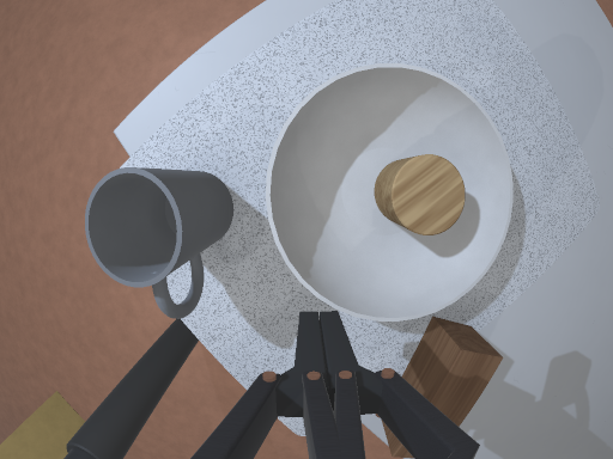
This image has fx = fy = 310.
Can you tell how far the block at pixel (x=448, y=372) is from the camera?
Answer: around 8.1 inches
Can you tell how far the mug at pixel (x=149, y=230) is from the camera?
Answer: around 8.5 inches
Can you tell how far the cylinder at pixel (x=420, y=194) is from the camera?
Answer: around 7.4 inches
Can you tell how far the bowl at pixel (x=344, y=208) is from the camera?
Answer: around 9.7 inches
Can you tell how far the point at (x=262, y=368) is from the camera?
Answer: around 10.9 inches
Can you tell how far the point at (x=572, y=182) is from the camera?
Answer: around 9.6 inches
